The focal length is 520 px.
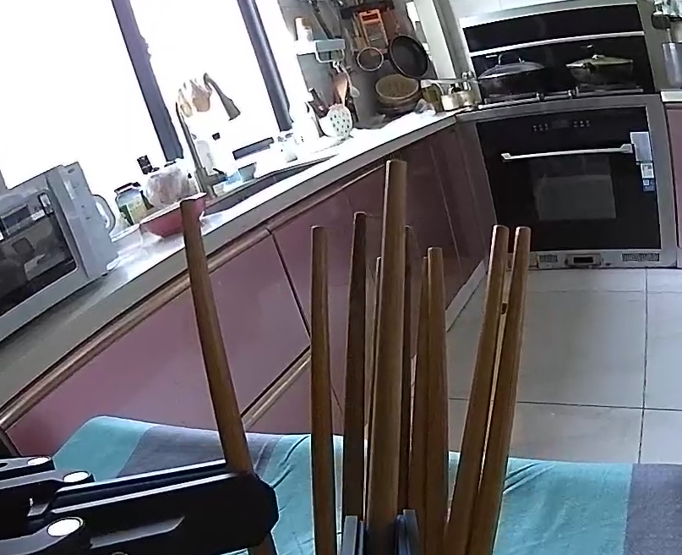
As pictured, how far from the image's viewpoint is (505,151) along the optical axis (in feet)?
7.18

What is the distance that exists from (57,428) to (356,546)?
75.9 cm

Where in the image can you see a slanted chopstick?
(215, 359)

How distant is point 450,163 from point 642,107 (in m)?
0.88

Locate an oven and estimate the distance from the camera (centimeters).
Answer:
[574, 181], 208.6 centimeters

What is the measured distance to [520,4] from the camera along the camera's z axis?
2.32 m

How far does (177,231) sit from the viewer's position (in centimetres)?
119.4

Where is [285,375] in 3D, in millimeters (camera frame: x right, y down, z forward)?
(-128, 221, 1171)

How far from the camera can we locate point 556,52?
2.14 meters

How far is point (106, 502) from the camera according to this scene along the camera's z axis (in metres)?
0.09

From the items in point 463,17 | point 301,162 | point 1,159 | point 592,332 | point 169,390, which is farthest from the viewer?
point 463,17

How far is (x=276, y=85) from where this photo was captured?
2336 mm

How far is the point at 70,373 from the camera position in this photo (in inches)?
28.84

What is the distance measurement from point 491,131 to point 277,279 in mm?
1435

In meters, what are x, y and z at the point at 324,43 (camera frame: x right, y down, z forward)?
(-0.093, -1.125, 2.301)

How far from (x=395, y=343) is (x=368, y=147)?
1.57m

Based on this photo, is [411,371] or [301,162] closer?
[411,371]

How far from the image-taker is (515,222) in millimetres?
2304

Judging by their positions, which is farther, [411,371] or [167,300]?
[167,300]
